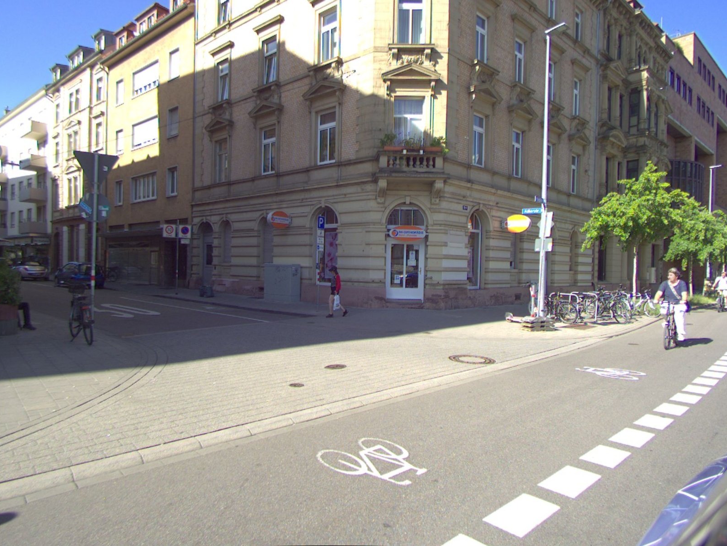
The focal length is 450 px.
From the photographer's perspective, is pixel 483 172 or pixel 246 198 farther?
pixel 246 198

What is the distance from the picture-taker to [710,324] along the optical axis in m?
14.9

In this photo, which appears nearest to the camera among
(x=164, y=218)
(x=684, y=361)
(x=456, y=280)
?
(x=684, y=361)

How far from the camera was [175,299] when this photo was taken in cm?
1919

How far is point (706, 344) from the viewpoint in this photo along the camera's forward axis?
10.5 m

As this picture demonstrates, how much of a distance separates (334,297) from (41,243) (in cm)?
4263

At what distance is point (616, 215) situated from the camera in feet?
66.2

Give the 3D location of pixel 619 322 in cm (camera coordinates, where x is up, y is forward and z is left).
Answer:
(-145, 1448, -780)

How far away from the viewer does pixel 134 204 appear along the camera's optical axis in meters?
27.2

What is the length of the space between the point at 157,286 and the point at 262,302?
10320mm

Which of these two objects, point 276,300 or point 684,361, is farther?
point 276,300

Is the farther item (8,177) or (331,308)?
(8,177)

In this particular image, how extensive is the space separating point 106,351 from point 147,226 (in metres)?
21.1

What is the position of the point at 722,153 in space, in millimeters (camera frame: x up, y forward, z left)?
(11208, 46489, -34801)

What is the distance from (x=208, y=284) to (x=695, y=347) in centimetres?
1995

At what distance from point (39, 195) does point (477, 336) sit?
40563 millimetres

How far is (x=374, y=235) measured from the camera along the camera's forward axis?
1627 centimetres

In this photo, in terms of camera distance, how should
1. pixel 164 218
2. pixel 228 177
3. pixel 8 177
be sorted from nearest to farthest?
1. pixel 228 177
2. pixel 164 218
3. pixel 8 177

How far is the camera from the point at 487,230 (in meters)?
18.7

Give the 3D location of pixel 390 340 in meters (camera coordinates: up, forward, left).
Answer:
(-1.37, 9.71, -0.55)

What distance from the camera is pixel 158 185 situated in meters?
25.5

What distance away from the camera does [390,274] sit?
1949 centimetres

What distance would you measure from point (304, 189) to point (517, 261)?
32.7ft
